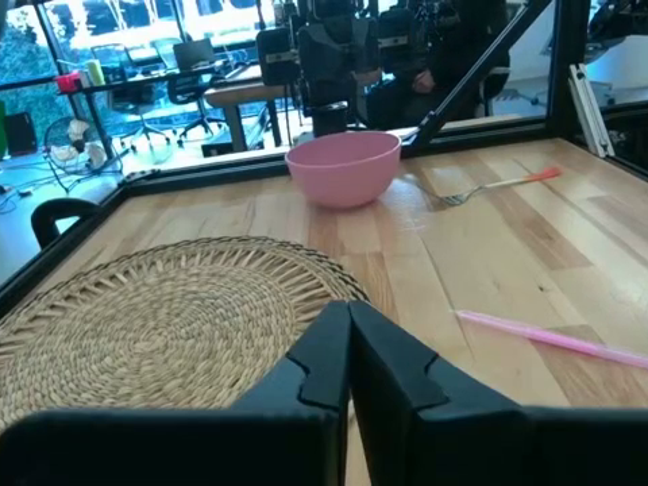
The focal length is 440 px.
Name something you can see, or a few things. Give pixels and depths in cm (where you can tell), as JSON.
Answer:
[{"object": "bowl", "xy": [343, 165]}, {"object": "fork", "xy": [496, 186], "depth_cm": 57.7}]

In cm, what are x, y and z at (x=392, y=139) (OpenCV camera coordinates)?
(9.2, -14.0, 59.8)

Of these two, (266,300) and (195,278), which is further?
(195,278)

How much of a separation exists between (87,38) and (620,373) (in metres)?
4.915

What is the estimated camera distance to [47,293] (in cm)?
47.1

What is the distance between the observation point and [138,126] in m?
4.314

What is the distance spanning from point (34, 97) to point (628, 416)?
17.417 feet

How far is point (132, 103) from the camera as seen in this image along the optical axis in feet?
13.827

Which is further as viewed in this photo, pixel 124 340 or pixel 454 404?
pixel 124 340

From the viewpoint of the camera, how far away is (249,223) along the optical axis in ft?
1.918

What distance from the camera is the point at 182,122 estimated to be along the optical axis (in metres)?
4.305

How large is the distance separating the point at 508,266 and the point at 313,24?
35.1 cm

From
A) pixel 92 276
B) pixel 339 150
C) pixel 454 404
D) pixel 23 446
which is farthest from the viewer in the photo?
pixel 339 150

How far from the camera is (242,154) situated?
2.834 feet

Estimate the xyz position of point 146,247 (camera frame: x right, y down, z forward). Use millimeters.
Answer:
(-231, 6, 559)

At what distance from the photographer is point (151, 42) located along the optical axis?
4.070m

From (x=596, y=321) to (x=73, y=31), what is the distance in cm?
494.6

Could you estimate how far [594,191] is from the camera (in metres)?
0.528
